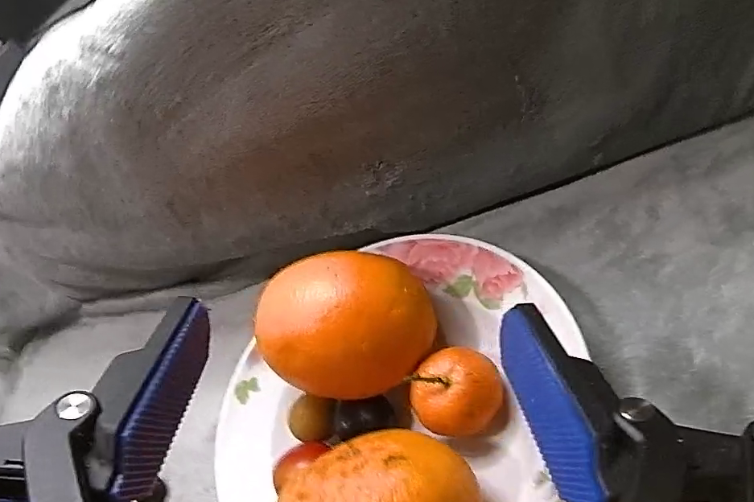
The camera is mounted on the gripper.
Horizontally in the photo, is the path from the large orange located at 339,323 to the white flowered plate located at 474,280 to the right or to the left?
right
Would the large orange located at 339,323 be too wide to fit between fingers spread 11 centimetres apart?
no
